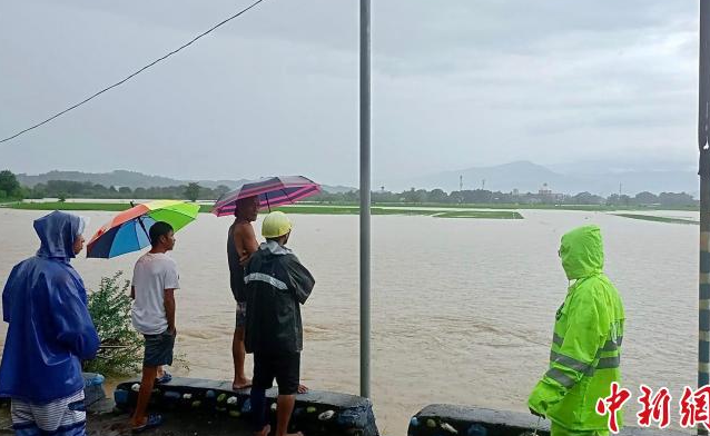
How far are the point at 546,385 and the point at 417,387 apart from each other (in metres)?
6.43

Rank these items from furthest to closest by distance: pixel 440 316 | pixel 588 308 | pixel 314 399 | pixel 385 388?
pixel 440 316 → pixel 385 388 → pixel 314 399 → pixel 588 308

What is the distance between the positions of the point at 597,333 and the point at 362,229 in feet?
6.05

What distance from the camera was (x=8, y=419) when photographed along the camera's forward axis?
495cm

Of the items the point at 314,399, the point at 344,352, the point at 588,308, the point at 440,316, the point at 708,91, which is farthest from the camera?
the point at 440,316

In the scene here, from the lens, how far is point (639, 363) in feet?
35.4

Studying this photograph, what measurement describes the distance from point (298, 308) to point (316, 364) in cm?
618

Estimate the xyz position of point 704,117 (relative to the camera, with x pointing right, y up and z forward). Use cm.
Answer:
(179, 51, 335)

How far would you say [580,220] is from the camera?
189 feet

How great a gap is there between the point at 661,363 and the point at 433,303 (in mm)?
6222

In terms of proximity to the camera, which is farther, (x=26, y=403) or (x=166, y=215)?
(x=166, y=215)

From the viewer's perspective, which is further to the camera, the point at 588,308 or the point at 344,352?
the point at 344,352

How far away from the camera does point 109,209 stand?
201 feet

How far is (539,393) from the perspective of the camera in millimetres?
2768

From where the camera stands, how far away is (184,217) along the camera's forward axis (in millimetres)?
4999

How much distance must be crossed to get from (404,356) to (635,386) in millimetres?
3539

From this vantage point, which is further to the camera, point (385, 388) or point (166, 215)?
point (385, 388)

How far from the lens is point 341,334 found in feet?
40.3

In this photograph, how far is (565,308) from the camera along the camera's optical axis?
2891 mm

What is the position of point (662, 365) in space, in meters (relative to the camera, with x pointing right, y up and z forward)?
(5.03, -2.41, 10.68)

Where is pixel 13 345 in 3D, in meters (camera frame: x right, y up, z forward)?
(-1.63, -0.61, 3.10)

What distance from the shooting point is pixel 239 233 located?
445 cm
